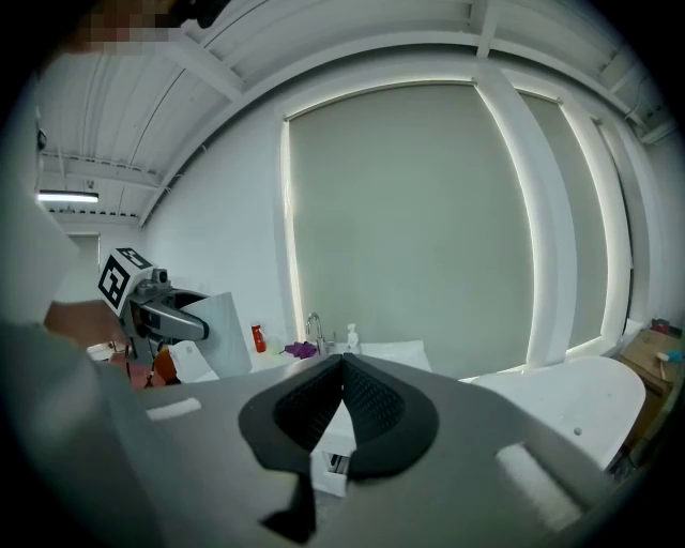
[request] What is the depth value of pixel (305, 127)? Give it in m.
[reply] About 0.979m.
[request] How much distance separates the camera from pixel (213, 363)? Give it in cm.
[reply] About 17.4cm.
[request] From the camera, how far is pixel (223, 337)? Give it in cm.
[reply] About 17.4cm.
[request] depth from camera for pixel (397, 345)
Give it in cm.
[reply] About 74.1cm.
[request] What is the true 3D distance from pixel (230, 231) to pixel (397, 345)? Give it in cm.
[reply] About 128.6cm.
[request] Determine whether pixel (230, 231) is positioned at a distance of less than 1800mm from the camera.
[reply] Yes.
